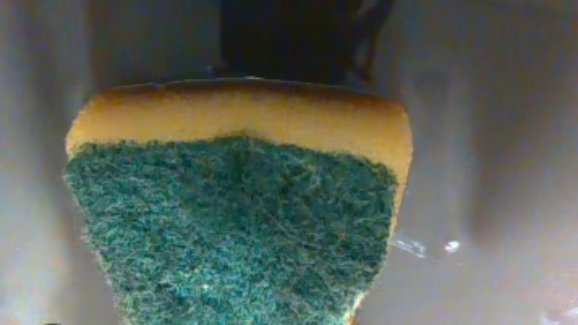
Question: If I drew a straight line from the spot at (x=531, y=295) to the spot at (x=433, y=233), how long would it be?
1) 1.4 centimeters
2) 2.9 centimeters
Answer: 2)

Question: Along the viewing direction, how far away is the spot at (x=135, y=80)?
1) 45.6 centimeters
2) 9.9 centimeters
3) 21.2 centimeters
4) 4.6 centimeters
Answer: 2)

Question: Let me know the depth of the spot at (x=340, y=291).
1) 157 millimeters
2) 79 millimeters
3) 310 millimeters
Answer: 2)

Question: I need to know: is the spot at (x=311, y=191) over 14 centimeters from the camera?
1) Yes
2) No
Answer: 2)

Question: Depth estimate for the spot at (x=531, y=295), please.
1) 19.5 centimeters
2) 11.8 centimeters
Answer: 2)

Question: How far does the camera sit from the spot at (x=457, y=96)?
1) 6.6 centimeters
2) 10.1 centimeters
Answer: 2)

